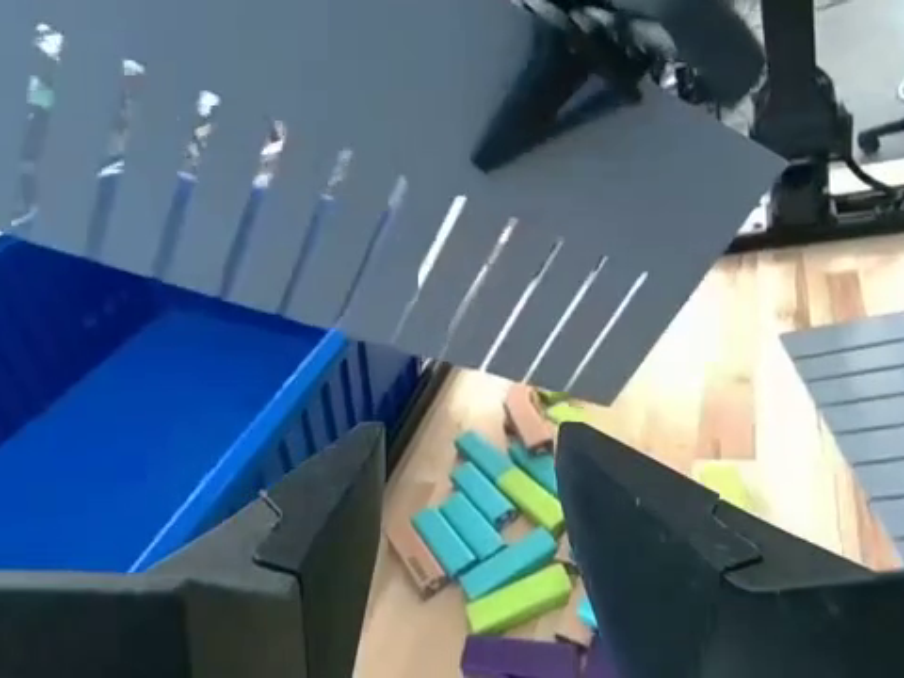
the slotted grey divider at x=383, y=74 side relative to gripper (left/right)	left
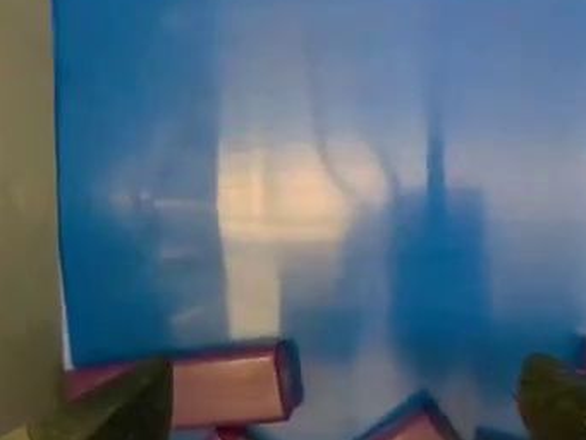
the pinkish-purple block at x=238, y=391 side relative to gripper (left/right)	left
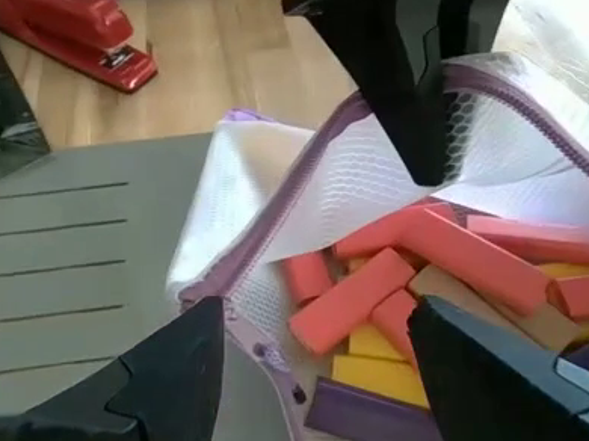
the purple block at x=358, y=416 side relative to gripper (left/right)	right
